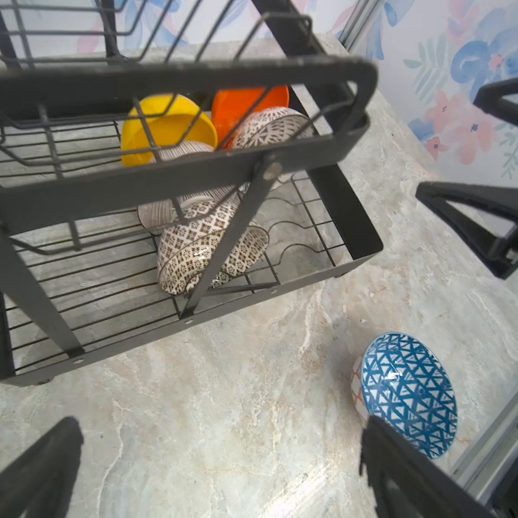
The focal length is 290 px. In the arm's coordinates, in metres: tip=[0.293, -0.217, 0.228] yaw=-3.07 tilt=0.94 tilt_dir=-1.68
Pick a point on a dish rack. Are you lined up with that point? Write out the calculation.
Dish rack: at (71, 303)
Going straight down, the gripper lands at: (165, 424)
Offset right in the image ≈ -0.105 m
Offset up in the image ≈ 0.107 m
Image right, in the arm's axes = (cos(yaw), sin(yaw)) = (cos(-3.07), sin(-3.07)) = (-0.997, -0.072)
Image up, in the arm's axes = (-sin(yaw), cos(yaw)) = (0.072, -0.997)
Move = offset right × image right + offset up × image up = -0.105 × (-0.997, -0.072) + 0.107 × (0.072, -0.997) = (0.112, -0.099) m
Goal = tip + move = (0.293, -0.217) + (0.112, -0.099) = (0.405, -0.316) m
Distance to move = √(0.112² + (-0.099)²) = 0.149 m
Lined up (within 0.02 m)? 0.149 ≥ 0.02, so no
